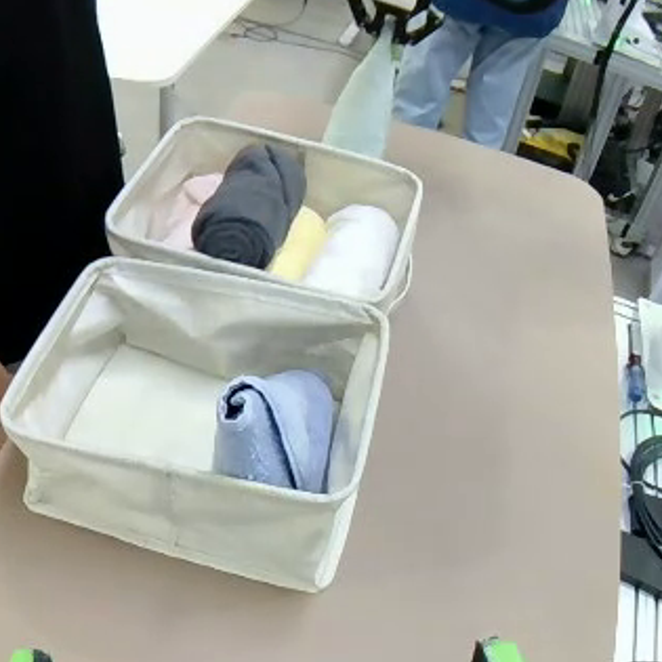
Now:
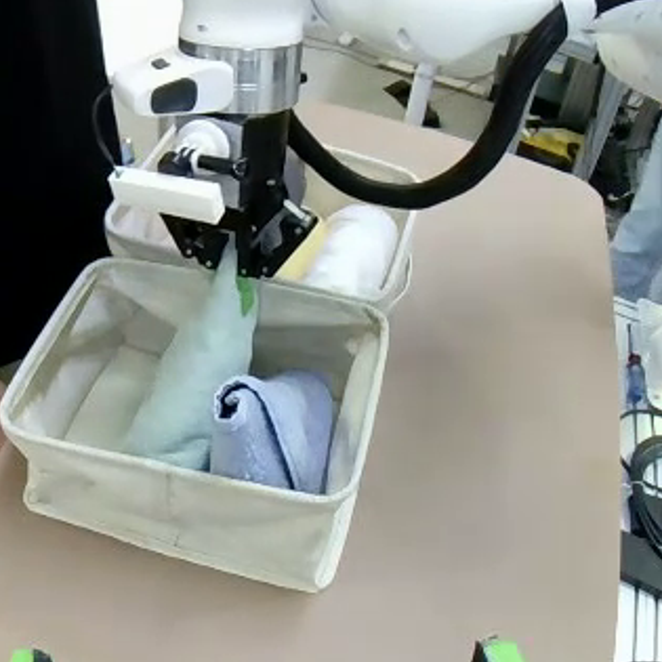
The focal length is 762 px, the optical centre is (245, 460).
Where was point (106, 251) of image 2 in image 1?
[106, 250]
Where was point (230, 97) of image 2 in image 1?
moved
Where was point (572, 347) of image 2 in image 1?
[572, 348]
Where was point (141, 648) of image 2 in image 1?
[142, 647]
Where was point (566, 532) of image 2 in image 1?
[566, 532]
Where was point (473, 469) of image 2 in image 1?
[474, 469]
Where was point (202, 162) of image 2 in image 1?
moved
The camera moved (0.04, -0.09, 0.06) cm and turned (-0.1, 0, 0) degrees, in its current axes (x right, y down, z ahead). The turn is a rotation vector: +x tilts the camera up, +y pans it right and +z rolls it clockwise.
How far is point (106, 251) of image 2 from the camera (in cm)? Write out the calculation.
Same point in image 1: (106, 250)
Lens distortion: too large to triangulate
Depth: about 84.0 cm
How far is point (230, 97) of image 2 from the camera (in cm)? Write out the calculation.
Same point in image 1: it moved, so can't triangulate
Depth: about 46.1 cm
